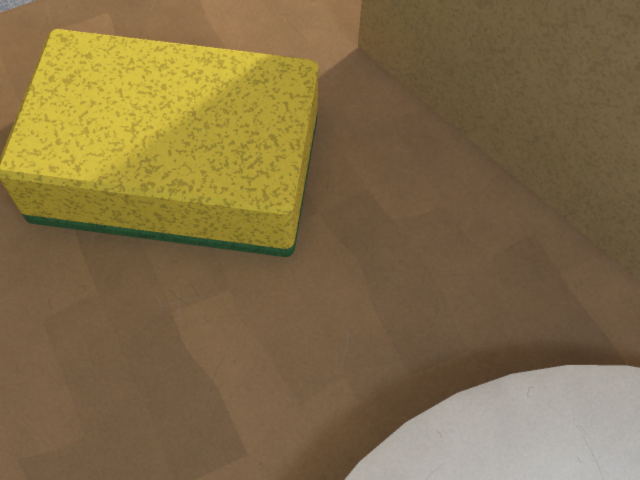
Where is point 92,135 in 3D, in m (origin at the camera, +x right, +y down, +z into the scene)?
(-0.081, -0.037, 0.287)

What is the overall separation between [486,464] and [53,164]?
0.18 meters

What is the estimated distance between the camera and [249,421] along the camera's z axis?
0.908ft

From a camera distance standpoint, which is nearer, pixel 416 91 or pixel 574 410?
pixel 574 410

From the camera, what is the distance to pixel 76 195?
284 millimetres

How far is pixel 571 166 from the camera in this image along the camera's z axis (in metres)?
0.29

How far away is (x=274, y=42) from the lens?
0.35 meters

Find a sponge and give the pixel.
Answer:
[164,142]

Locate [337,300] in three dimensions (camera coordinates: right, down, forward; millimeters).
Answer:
(6, 22, 298)

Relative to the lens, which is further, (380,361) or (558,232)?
(558,232)

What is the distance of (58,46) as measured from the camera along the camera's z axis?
305 mm

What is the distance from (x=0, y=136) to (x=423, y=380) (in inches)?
7.67

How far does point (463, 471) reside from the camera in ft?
0.84

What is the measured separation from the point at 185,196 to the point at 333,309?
6.8cm

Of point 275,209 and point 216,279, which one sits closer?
point 275,209

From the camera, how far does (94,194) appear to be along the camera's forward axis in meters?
0.28

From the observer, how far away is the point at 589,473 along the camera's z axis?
26.1 centimetres
